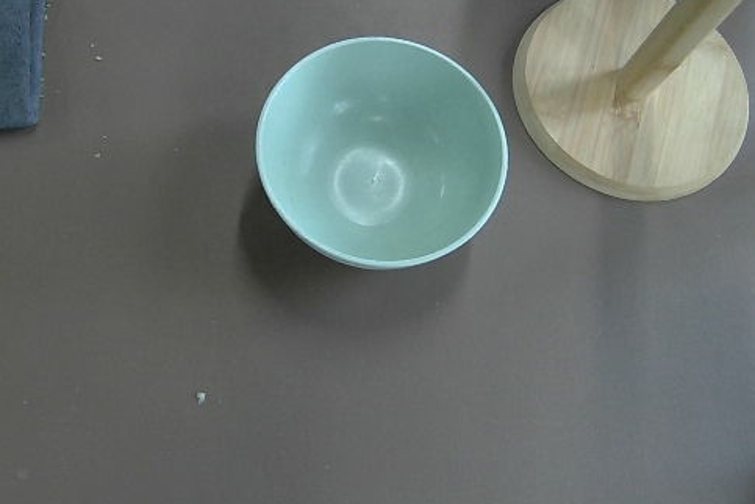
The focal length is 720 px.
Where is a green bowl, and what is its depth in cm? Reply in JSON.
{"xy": [380, 149], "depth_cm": 43.0}
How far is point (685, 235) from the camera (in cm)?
43.5
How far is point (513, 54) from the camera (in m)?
0.475
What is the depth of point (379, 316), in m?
0.408
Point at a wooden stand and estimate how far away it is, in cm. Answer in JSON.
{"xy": [630, 88], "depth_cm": 44.3}
